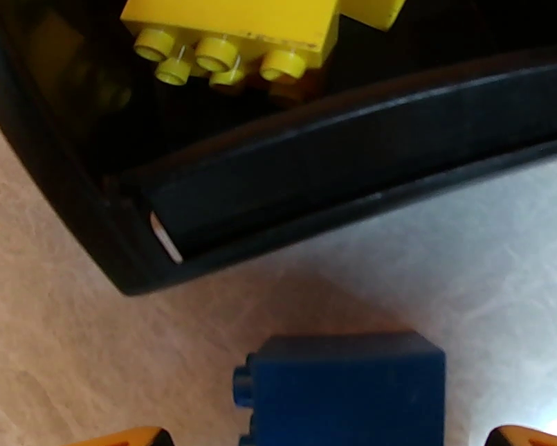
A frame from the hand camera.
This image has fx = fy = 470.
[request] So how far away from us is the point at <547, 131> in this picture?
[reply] 0.082 m.
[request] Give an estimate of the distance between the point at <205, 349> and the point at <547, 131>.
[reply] 0.098 m.
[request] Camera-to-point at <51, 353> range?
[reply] 0.124 m.
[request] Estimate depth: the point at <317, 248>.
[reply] 0.119 m.
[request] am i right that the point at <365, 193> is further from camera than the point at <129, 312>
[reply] No.
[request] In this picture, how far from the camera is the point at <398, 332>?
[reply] 0.112 m.
